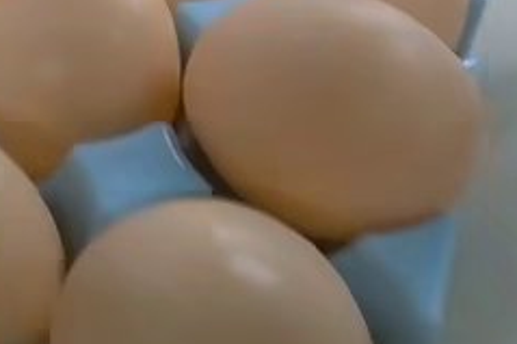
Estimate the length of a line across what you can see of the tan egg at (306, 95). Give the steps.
Physical size ≈ 4.8 cm
Opposite edges: (203, 36), (464, 186)
Size in pixels = √((464 − 203)² + (186 − 36)²) = 301 px
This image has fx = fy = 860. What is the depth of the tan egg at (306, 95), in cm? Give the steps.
Depth = focal length × physical size / size in pixels = 860 × 4.8 / 301 = 13.7 cm
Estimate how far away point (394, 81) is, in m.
0.130
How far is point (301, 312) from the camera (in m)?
0.099
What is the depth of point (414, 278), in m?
0.120
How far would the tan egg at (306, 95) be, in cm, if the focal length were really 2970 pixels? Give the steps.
Depth = focal length × physical size / size in pixels = 2970 × 4.8 / 301 = 47.4 cm
